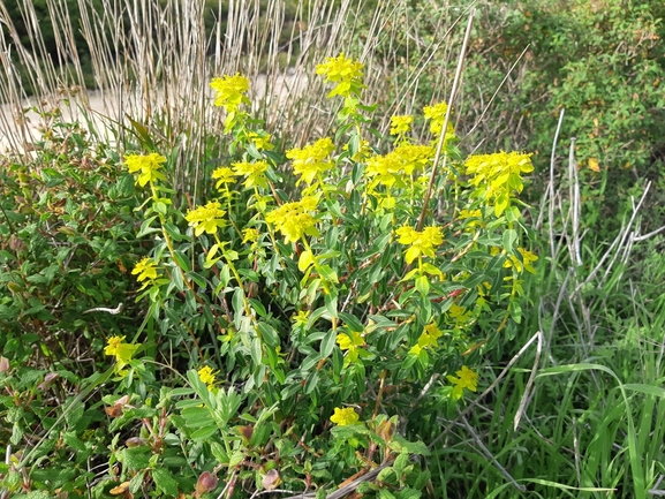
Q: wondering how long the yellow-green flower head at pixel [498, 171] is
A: 0.3 feet
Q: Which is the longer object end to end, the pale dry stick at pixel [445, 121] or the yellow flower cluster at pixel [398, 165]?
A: the pale dry stick
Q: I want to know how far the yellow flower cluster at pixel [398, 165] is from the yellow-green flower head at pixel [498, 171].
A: 0.5 feet
